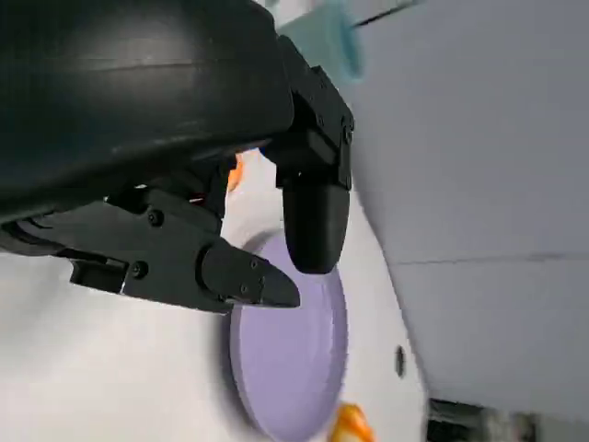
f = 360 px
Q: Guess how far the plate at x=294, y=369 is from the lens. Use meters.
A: 0.344
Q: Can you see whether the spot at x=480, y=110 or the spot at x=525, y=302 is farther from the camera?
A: spot at x=525, y=302
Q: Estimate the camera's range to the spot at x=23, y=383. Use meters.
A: 0.168
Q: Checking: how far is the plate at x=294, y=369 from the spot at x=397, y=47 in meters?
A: 0.420
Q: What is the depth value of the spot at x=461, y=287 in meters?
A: 0.596
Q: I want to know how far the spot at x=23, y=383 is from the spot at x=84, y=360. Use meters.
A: 0.028
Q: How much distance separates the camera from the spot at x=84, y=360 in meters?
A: 0.192
